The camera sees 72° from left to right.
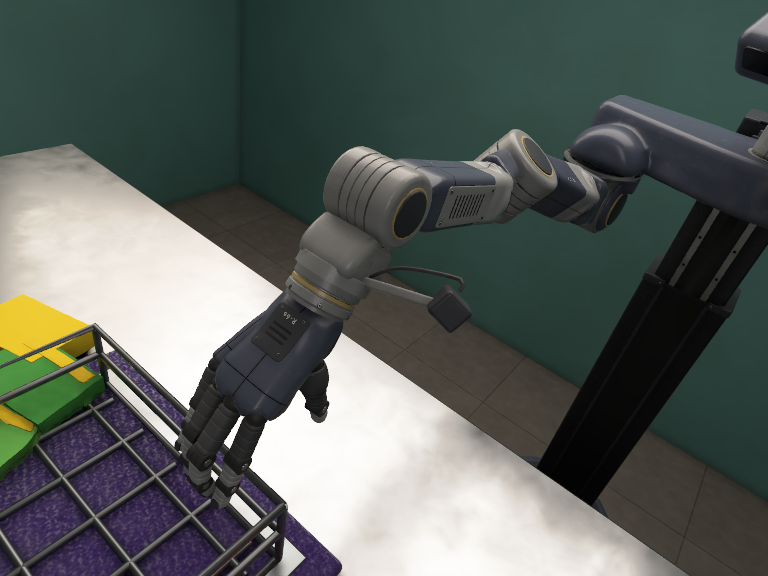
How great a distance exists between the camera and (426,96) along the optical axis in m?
2.20

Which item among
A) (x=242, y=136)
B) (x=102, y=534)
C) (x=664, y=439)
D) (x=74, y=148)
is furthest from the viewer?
(x=242, y=136)

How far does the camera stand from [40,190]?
115.8 cm

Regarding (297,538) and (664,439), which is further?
(664,439)

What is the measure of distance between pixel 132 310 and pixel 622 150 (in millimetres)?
842

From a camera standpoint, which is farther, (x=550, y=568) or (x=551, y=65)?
(x=551, y=65)

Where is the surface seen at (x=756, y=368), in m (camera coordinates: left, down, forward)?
(-1.278, 0.276, 1.807)

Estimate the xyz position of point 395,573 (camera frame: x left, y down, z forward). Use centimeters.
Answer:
(-1.4, 33.9, 62.5)

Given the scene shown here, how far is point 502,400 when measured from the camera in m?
2.14

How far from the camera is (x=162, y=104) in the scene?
8.524ft

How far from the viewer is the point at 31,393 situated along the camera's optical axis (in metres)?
0.68

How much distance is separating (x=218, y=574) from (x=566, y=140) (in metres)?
1.80

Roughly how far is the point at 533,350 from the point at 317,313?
2.09 meters

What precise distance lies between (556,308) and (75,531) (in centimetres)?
194.6

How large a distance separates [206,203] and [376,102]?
3.961ft

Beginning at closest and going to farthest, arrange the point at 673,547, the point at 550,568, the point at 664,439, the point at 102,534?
the point at 102,534
the point at 550,568
the point at 673,547
the point at 664,439

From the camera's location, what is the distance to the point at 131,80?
2422 millimetres

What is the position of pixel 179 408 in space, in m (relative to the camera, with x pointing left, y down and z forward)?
(0.235, 0.138, 0.605)

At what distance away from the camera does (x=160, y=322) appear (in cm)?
89.4

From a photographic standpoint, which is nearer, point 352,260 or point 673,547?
point 352,260

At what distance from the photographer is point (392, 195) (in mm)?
386

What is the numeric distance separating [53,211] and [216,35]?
1906 millimetres

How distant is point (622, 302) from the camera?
6.607 ft
